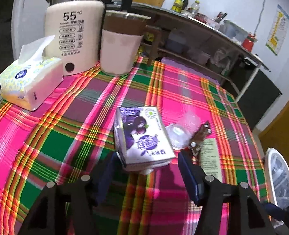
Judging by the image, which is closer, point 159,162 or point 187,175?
point 187,175

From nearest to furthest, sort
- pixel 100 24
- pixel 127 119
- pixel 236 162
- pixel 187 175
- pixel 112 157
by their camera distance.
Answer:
pixel 187 175, pixel 112 157, pixel 127 119, pixel 236 162, pixel 100 24

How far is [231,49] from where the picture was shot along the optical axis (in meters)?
0.74

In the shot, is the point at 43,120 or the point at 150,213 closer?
the point at 150,213

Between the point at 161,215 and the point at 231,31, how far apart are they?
1.17 metres

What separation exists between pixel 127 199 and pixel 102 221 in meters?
0.04

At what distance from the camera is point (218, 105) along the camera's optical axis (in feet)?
0.93

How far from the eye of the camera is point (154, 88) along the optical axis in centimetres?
25.4

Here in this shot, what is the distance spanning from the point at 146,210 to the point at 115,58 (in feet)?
0.81

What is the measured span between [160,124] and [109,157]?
0.06 meters

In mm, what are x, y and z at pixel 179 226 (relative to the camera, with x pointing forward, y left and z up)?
(93, -37, -116)

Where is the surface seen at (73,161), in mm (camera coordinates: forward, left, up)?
(118, 78, -48)

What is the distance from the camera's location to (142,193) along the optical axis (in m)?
0.12

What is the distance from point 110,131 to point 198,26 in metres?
0.86

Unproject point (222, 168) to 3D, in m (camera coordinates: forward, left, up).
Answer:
(0.157, -0.120, -0.077)

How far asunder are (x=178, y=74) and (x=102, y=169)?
1.043 ft

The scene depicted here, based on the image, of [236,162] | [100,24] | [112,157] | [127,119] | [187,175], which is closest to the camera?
[187,175]

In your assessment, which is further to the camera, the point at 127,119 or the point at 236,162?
the point at 236,162

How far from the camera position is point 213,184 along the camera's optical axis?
65 mm

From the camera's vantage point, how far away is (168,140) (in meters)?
0.12

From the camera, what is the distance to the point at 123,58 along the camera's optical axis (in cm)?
22.9

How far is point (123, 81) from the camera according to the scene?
0.24 m

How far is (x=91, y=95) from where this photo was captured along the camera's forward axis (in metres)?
0.19
